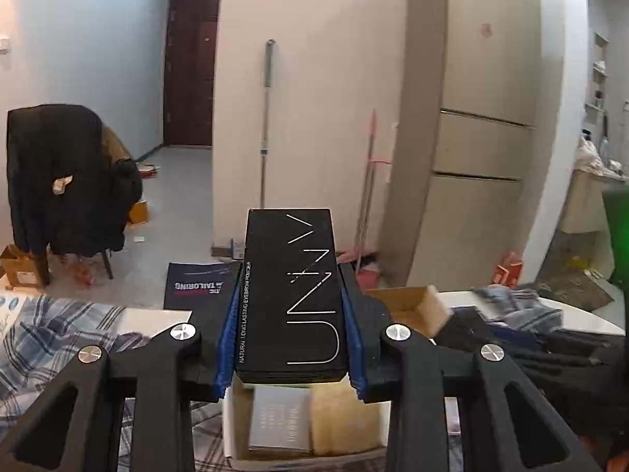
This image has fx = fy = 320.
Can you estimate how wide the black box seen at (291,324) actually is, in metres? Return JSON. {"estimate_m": 0.033}
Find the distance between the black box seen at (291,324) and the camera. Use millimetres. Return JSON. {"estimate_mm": 92}
